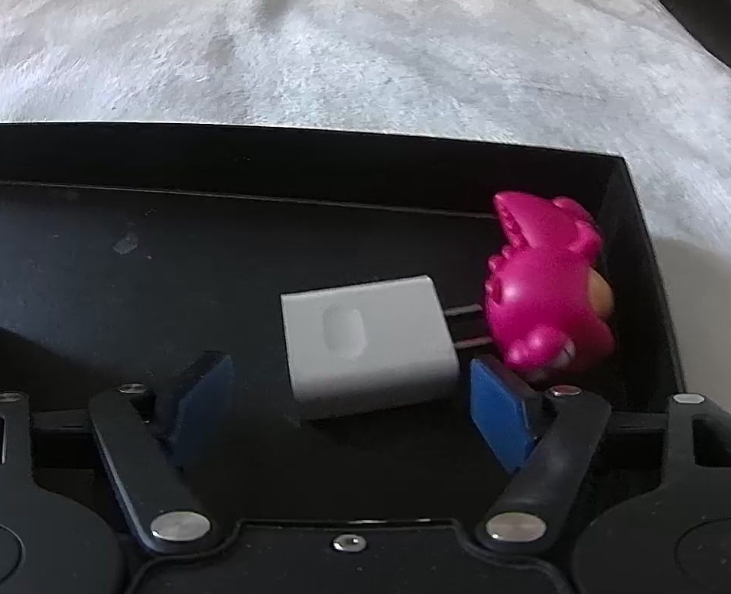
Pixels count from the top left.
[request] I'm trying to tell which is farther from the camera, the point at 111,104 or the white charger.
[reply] I think the point at 111,104.
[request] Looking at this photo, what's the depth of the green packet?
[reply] I can't answer that: there isn't a green packet in the photo.
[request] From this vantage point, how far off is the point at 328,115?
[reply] I'd say 0.270 m.
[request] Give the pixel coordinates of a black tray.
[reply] 197,157
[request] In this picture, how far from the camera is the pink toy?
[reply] I'd estimate 0.142 m.
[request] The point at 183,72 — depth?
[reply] Estimated at 0.314 m.
